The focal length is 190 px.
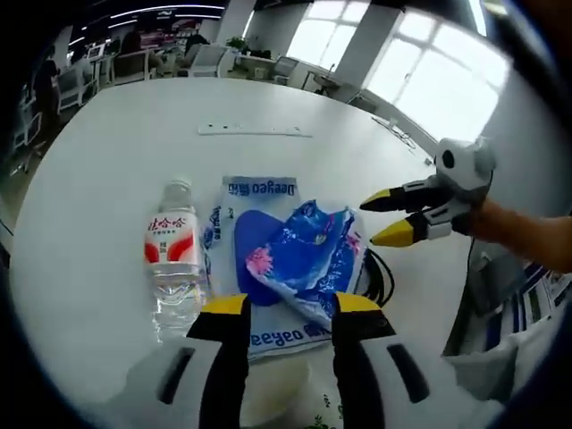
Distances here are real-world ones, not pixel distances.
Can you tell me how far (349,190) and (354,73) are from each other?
2937 millimetres

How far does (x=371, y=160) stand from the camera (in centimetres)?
52.4

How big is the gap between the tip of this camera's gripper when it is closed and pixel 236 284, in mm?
66

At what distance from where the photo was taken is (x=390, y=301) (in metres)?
0.217

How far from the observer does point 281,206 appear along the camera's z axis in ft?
0.804

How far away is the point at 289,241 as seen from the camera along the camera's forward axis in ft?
0.659

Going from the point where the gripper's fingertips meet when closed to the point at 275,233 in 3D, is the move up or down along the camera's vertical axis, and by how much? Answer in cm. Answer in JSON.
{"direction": "up", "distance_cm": 2.7}

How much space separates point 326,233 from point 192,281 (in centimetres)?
14.3

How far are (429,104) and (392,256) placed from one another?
97.10 inches

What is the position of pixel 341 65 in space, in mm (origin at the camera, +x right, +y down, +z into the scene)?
(830, -2418, 2320)

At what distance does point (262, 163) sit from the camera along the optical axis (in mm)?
315

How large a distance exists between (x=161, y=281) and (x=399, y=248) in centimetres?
34.9

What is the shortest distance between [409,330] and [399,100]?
2706mm

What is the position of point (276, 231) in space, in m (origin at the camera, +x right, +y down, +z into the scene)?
(-0.017, 0.021, 0.216)

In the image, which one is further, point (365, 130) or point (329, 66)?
point (329, 66)

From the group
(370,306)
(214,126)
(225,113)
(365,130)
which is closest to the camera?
(370,306)

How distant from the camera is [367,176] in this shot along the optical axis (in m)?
0.435

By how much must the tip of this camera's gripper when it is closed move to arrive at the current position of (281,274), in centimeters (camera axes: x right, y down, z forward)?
(-0.6, 0.7, 4.4)

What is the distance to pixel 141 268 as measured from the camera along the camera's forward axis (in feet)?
0.455

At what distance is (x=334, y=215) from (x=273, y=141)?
24.1 cm

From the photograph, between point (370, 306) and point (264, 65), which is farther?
point (264, 65)

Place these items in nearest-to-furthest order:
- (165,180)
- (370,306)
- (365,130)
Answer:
(370,306) < (165,180) < (365,130)

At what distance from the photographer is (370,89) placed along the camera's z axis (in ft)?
7.146

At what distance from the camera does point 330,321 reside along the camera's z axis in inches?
5.59

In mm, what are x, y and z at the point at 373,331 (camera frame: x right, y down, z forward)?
(37, 54, 67)

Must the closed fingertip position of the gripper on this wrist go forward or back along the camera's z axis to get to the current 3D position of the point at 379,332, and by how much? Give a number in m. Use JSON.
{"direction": "back", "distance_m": 0.058}
